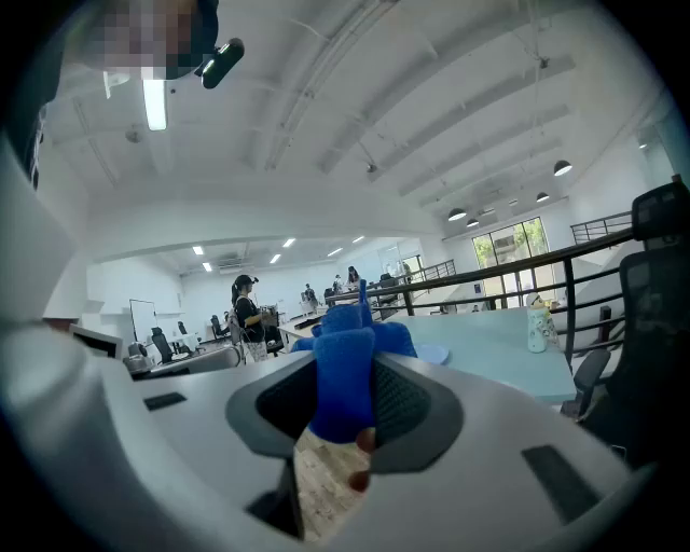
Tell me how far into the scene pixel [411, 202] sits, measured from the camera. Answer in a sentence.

The z-distance from the camera to pixel [411, 202] is 556.2 centimeters.

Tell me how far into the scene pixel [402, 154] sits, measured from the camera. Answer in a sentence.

The z-distance from the camera to pixel [402, 154] is 322.5 centimeters.

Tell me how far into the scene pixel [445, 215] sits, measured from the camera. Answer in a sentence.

The z-distance from the camera to pixel [445, 215] is 662.5 centimeters.

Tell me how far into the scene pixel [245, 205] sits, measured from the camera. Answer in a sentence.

The z-distance from the camera to pixel [245, 205] is 218.6 centimeters.

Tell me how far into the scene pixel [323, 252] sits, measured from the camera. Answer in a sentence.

The z-distance from the camera to pixel [323, 252] is 671.6 centimeters.

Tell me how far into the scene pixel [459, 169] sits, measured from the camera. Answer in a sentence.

The z-distance from the camera to pixel [459, 169] is 383.9 centimeters.

